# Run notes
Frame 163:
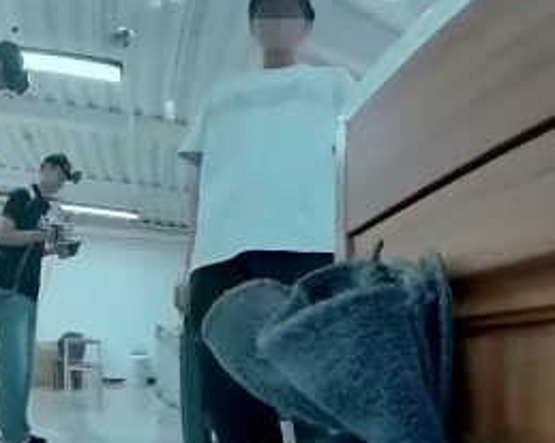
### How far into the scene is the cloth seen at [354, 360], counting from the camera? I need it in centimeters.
8.3 centimetres

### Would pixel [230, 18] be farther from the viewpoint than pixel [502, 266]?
yes

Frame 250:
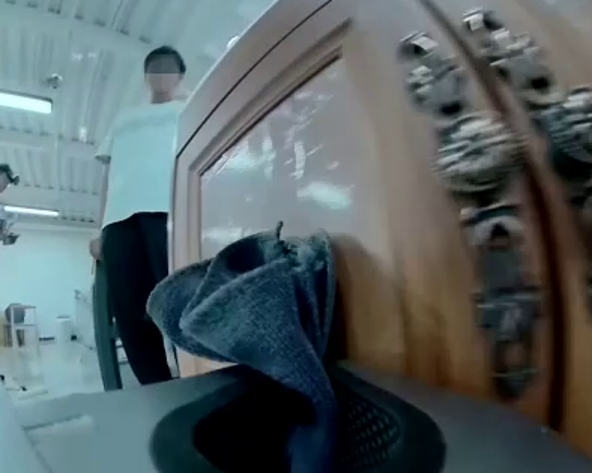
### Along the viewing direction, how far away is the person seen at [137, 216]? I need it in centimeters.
66.4 centimetres

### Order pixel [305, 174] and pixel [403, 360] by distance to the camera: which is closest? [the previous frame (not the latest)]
pixel [403, 360]

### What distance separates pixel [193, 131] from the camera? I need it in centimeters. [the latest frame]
23.5 centimetres

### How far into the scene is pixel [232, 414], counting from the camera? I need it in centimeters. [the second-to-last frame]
63.6 centimetres

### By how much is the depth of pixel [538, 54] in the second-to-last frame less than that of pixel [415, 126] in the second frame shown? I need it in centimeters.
2.2 centimetres

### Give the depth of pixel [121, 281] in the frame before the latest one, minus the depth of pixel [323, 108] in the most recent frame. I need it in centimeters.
571.5 centimetres

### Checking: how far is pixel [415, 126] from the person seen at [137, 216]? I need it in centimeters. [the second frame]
80.8 centimetres

